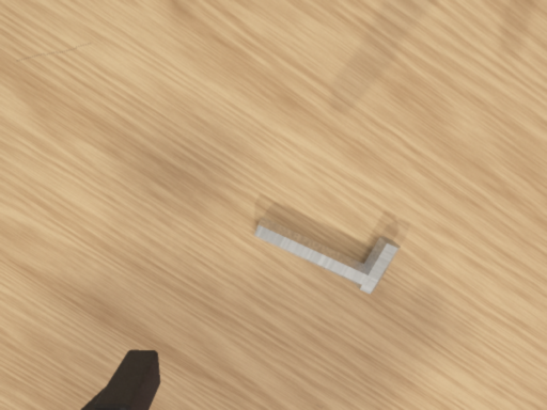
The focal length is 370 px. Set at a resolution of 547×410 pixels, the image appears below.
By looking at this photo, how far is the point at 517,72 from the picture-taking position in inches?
4.68

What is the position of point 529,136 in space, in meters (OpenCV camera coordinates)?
(0.085, -0.023, 0.124)

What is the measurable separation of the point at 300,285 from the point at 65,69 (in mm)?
118

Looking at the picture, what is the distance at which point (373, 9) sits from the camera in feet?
0.388

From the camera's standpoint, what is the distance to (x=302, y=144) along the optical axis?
13.2 centimetres

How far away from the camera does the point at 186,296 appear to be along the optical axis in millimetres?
153

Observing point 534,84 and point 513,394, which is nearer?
point 534,84

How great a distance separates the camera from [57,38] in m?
0.130

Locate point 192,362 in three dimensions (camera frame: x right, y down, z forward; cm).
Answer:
(-3.5, 6.9, 16.1)

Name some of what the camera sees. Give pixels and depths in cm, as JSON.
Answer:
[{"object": "hex key", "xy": [330, 256], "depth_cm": 13.5}]

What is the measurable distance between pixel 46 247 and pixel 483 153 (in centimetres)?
17.1

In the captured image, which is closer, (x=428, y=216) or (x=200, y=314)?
(x=428, y=216)

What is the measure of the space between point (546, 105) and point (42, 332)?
216 millimetres

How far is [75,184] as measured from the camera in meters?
0.144

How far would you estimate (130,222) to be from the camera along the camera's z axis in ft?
0.481

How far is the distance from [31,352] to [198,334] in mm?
80

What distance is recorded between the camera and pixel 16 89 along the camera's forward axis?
0.137 metres
